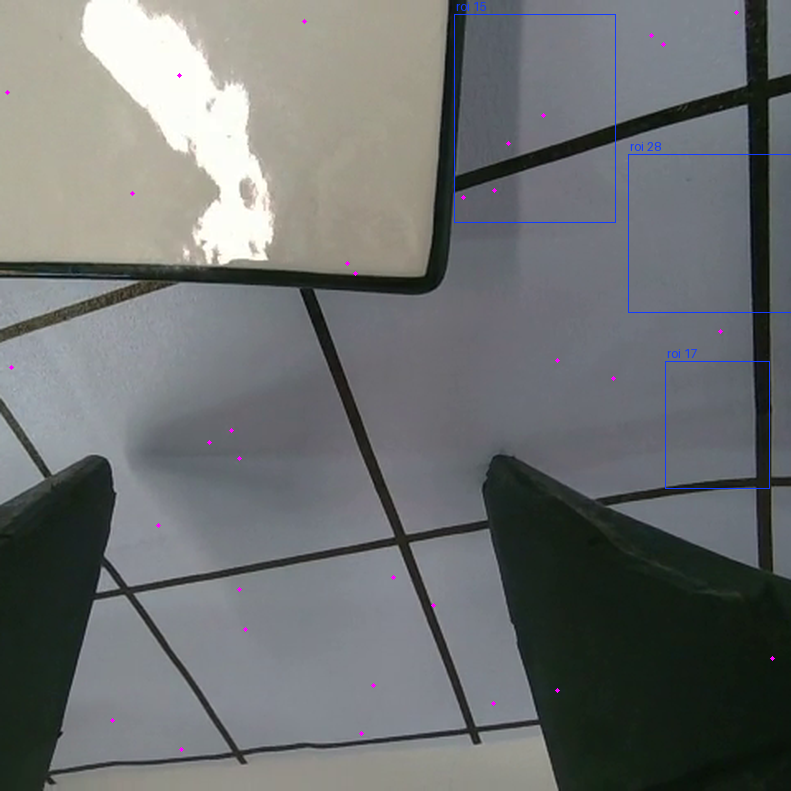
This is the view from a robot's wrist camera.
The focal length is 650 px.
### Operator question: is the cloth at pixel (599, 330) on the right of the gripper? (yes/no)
Yes

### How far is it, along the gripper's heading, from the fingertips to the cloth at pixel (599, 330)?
About 1.3 centimeters

